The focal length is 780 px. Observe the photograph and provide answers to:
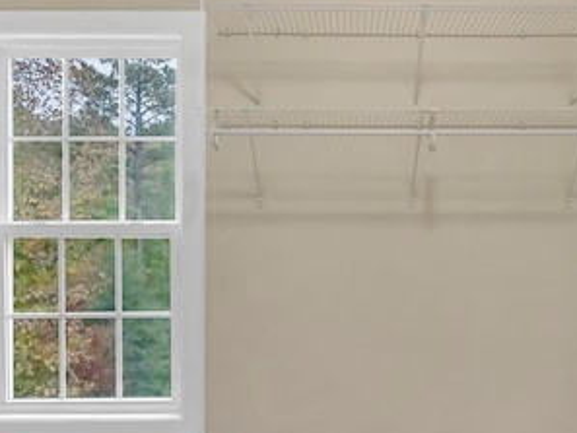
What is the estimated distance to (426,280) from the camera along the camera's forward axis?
9.03 feet

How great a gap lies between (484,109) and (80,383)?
1.80 meters

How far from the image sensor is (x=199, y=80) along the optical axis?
2.86 meters

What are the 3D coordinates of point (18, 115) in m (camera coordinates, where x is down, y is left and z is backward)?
(-0.37, 0.98, -3.07)

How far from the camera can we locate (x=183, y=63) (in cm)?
287

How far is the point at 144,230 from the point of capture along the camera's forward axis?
296 centimetres

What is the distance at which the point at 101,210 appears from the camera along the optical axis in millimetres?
3015

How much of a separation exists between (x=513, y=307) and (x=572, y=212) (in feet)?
1.33

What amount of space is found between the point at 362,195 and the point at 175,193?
0.69 m

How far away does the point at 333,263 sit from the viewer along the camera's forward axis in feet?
9.17

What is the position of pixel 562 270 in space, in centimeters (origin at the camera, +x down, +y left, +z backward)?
(19, -99, -270)

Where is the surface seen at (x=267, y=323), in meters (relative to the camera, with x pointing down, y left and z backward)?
(0.39, 0.07, -2.82)

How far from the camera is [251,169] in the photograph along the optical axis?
2.84m

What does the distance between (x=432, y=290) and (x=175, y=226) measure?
967mm

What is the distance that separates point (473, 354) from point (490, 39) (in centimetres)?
114

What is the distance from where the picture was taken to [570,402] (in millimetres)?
2680

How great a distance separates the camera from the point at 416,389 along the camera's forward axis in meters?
2.75

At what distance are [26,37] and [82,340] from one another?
111 centimetres
